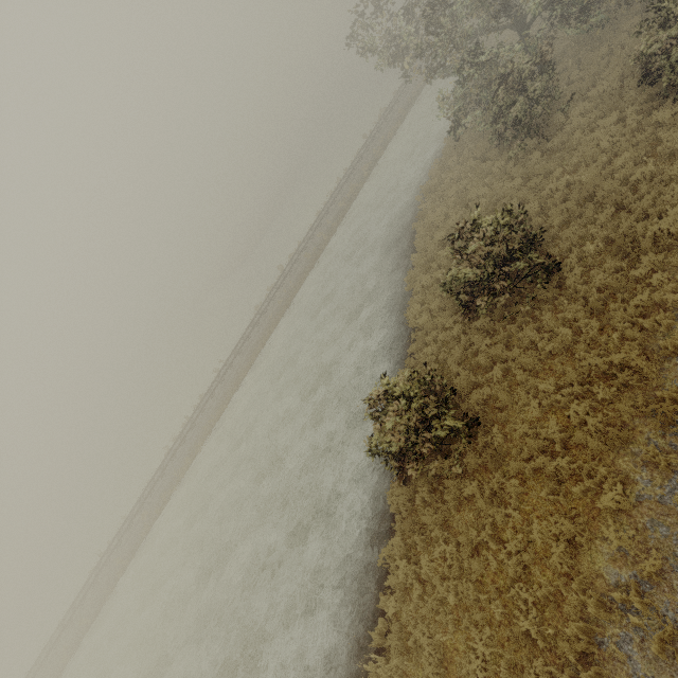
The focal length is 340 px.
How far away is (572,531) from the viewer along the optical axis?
21.6ft

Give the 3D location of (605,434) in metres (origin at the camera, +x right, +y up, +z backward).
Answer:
(5.58, -2.01, -7.09)

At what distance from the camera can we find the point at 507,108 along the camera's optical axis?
14883mm

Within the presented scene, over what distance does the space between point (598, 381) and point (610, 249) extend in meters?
3.82

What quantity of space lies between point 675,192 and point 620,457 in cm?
709

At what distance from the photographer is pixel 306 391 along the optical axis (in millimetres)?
19047

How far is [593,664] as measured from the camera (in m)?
5.77

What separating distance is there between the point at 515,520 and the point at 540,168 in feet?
40.8

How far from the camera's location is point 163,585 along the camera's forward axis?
19.6 metres

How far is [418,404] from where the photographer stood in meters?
8.50

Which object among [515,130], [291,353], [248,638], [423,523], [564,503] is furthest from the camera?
[291,353]

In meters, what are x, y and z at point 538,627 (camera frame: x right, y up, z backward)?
(3.82, -5.53, -6.49)

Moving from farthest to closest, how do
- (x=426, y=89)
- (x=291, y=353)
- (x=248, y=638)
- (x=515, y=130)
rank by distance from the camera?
(x=426, y=89) > (x=291, y=353) > (x=515, y=130) > (x=248, y=638)

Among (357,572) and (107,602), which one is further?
(107,602)

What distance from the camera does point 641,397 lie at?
23.2ft

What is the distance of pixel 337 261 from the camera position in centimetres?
2630

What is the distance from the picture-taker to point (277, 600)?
12.4 meters

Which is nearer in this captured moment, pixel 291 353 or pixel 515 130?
pixel 515 130

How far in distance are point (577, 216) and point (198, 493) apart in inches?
995

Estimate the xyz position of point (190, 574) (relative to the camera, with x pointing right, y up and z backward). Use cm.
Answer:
(-789, -1249, -1797)

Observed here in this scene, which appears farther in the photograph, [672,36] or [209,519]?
[209,519]
